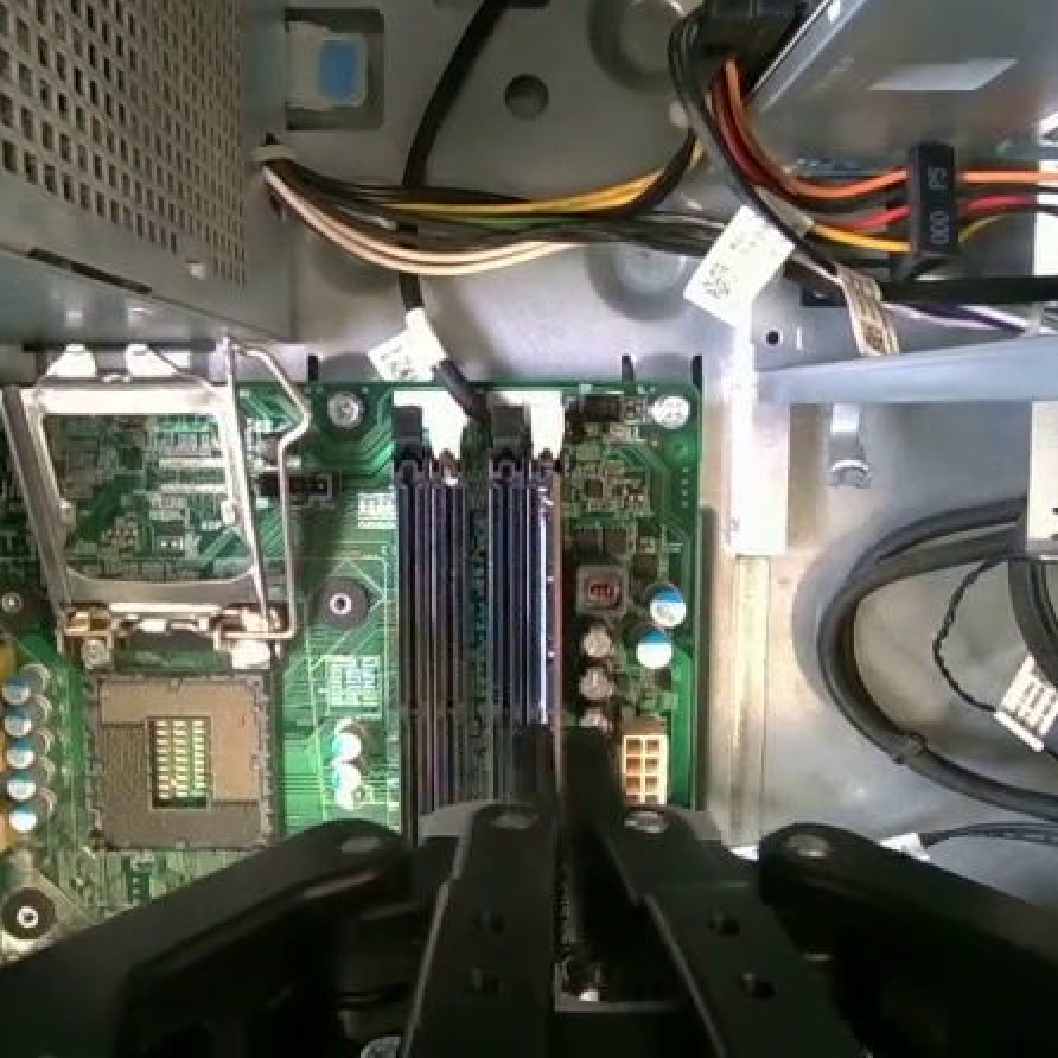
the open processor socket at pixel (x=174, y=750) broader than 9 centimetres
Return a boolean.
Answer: false
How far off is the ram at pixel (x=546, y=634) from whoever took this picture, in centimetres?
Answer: 20 centimetres
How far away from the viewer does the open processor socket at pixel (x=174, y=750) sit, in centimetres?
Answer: 21 centimetres
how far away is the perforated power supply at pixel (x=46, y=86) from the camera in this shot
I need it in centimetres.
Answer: 10 centimetres
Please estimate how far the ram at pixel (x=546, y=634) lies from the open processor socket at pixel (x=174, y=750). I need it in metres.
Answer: 0.09 metres
